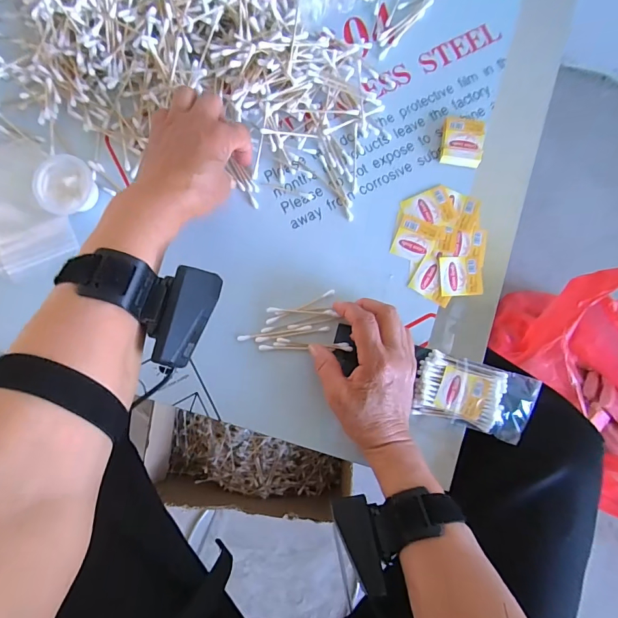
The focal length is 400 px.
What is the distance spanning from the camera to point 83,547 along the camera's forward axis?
0.719ft

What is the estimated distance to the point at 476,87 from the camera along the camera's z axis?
16.67 inches

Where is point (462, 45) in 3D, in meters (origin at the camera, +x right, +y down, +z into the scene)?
(0.165, -0.282, 0.426)

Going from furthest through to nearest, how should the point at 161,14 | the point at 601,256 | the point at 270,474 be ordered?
the point at 601,256 → the point at 270,474 → the point at 161,14

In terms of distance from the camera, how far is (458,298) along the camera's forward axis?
398 millimetres

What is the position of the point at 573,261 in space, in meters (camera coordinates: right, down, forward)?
(0.639, -0.115, 0.958)

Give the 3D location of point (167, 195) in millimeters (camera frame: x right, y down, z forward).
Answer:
(-107, -85, 299)

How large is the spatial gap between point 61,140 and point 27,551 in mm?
368

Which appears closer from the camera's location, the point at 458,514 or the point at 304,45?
the point at 458,514

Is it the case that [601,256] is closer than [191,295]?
No

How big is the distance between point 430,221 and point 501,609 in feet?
1.045

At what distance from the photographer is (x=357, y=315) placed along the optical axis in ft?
1.154

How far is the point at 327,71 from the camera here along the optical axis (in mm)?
402

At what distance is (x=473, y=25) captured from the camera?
43.1 cm

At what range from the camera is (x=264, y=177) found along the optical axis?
403 mm

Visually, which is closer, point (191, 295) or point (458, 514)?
point (191, 295)

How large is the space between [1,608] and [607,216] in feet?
3.978

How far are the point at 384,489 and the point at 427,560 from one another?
2.19 inches

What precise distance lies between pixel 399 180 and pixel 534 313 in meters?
0.509

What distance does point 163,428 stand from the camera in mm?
706

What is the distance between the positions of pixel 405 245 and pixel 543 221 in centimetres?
81.0

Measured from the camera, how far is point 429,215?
406 mm

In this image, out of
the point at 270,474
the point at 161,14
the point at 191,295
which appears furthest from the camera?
the point at 270,474
